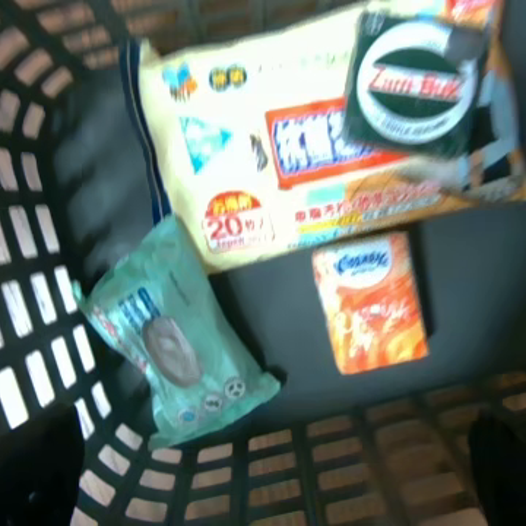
Prompt: Which side of the pale green wipes pack near <149, 307> do I nudge, left or right, so it ends up farther from the middle of the image?
Response: right

Prompt: From the camera's view, the space between the pale green wipes pack near <149, 307> and the orange tissue pack near <364, 275> lies on which side of the pale green wipes pack near <149, 307>, right or left?
Response: right

